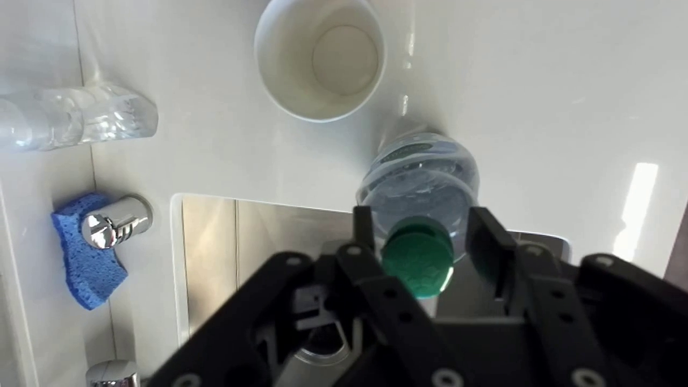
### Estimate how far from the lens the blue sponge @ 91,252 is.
around 410 mm

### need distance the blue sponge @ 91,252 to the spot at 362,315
around 417 mm

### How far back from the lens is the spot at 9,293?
around 365 mm

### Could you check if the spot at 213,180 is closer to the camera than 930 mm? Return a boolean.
true

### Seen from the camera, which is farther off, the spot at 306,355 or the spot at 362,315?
the spot at 306,355

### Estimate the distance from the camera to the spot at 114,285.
around 436 mm

